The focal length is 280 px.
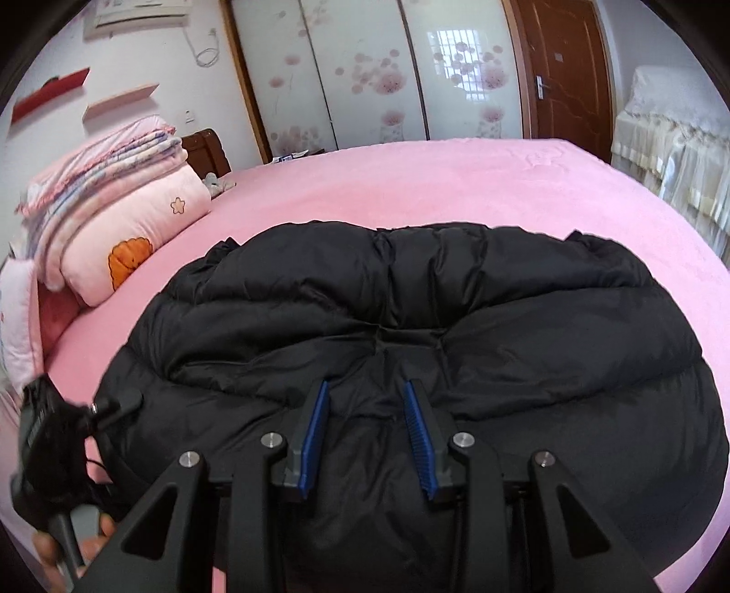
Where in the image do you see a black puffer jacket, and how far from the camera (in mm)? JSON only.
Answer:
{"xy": [457, 320], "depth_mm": 155}

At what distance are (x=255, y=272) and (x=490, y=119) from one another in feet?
6.455

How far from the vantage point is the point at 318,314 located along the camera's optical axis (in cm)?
15.9

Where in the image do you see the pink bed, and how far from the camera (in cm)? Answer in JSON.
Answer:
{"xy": [457, 183], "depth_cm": 53.7}

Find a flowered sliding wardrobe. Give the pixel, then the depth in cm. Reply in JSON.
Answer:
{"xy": [366, 78], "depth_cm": 140.2}

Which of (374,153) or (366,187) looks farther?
(374,153)

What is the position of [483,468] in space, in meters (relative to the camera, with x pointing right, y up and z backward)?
(0.031, -0.041, -0.061)

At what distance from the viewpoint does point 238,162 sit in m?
1.723

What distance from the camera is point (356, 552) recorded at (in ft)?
0.214

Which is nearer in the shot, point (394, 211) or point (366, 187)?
point (394, 211)

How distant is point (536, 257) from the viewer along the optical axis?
0.147 m

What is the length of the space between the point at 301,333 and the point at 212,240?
0.593 meters

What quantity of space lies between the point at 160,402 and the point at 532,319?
0.232 m

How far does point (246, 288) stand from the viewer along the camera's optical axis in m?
0.172

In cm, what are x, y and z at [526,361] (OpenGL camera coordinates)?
(7.4, -2.2, -11.2)

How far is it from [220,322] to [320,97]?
2141 mm

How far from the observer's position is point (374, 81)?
1409 millimetres

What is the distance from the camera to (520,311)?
0.446 feet

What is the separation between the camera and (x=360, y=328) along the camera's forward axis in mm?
162

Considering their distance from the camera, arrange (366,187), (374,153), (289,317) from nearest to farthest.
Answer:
(289,317) → (366,187) → (374,153)

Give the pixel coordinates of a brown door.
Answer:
(565, 68)
